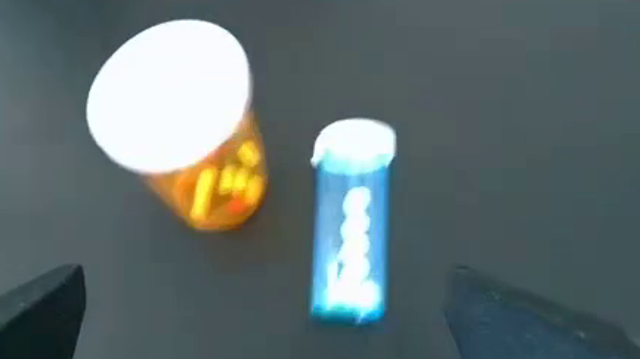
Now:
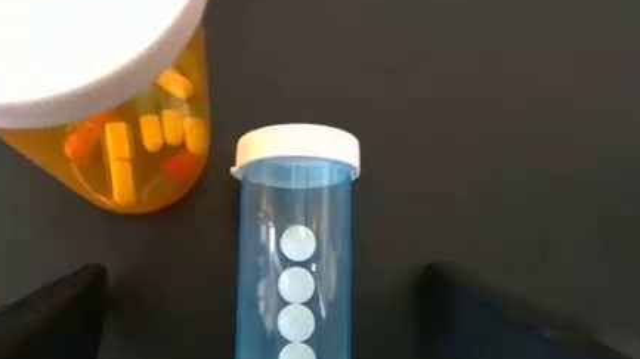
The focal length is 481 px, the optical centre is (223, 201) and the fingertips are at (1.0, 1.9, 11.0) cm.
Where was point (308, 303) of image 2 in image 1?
[367, 232]
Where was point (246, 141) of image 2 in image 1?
[322, 138]
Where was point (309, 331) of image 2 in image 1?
[366, 249]
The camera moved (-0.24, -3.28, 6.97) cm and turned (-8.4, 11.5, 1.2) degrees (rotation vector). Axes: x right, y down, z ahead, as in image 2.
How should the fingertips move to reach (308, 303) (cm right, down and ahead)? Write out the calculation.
Same point in image 1: (367, 232)
Lens distortion: small
With the camera's turn undone = (367, 232) rotated by (8.4, -11.5, -1.2) degrees = (266, 159)
Disparity in y = 159 − 303 = -144 px
Pixels from centre = 159 − 201 = -42 px
Depth = (focal length × move down − pixels from centre × move ahead) ÷ disparity = (481 × (-3.28) − (-42) × 6.97) ÷ (-144) = (-1577.68 − (-292.74)) ÷ (-144) = -1284.94 ÷ (-144) = 8.9 cm
Right of the camera = (x − centre x) × depth ÷ focal length = (308 − 223) × 8.9 ÷ 481 = 1.6 cm
Down from the camera = (y − centre y) × depth ÷ focal length = (303 − 201) × 8.9 ÷ 481 = 1.9 cm
From the fingertips = (right, down, depth) − fingertips = (1.6, 1.9, 8.9) − (1.0, 1.9, 11.0) = (0.6, 0.0, -2.1) cm
If I closed now, would that point be between the fingertips? yes
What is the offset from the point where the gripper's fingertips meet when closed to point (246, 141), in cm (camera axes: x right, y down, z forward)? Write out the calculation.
Same point in image 1: (322, 138)
Lens distortion: small
With the camera's turn undone = (322, 138) rotated by (8.4, -11.5, -1.2) degrees = (223, 65)
Disparity in y = 65 − 141 = -76 px
Pixels from centre = 65 − 201 = -136 px
Depth = (focal length × move down − pixels from centre × move ahead) ÷ disparity = (481 × (-3.28) − (-136) × 6.97) ÷ (-76) = (-1577.68 − (-947.92)) ÷ (-76) = -629.76 ÷ (-76) = 8.3 cm
Right of the camera = (x − centre x) × depth ÷ focal length = (246 − 223) × 8.3 ÷ 481 = 0.4 cm
Down from the camera = (y − centre y) × depth ÷ focal length = (141 − 201) × 8.3 ÷ 481 = -1.0 cm
From the fingertips = (right, down, depth) − fingertips = (0.4, -1.0, 8.3) − (1.0, 1.9, 11.0) = (-0.6, -2.9, -2.7) cm
If I closed now, would that point be between the fingertips? no
